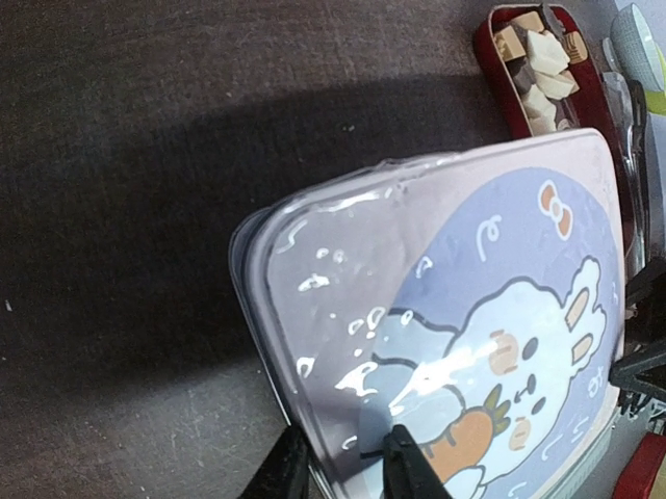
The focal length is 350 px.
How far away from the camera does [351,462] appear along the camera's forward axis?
87mm

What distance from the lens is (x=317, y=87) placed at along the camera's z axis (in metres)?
0.139

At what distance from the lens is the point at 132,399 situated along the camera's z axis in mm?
113

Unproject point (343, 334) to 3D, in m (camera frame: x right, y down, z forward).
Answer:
(0.000, 0.018, 0.083)

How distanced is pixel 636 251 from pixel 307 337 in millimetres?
391

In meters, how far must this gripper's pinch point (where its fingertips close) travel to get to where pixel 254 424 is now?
0.060

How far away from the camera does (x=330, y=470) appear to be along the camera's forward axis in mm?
85

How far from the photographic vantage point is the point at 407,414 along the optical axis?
92 millimetres

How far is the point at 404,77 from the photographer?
0.521 ft

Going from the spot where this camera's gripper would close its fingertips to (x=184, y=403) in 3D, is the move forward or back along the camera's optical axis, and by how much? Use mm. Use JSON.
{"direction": "forward", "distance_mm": 29}

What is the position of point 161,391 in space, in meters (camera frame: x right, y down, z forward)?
(-0.071, 0.051, 0.118)

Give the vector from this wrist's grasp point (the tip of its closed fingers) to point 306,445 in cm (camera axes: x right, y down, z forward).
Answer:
(-1.1, -0.3, -0.7)

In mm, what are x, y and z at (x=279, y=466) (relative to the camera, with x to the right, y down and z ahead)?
(-14, 47, 70)

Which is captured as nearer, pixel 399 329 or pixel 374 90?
pixel 399 329

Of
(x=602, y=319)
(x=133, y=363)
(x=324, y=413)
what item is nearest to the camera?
(x=324, y=413)

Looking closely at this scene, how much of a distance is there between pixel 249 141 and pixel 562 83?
0.647ft

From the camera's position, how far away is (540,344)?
0.112 metres

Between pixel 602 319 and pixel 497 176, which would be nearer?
pixel 497 176

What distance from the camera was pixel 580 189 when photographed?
12.0cm

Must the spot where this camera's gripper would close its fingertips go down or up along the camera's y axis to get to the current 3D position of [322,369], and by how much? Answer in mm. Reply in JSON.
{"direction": "up", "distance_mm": 26}

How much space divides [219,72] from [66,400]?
14.4 cm

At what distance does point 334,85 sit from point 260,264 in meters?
0.104

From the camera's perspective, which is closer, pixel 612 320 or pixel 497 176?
pixel 497 176

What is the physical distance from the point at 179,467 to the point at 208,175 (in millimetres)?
122

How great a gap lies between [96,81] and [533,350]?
192mm

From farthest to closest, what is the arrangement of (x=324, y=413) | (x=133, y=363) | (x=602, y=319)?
(x=602, y=319), (x=133, y=363), (x=324, y=413)

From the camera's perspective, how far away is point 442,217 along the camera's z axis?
92 mm
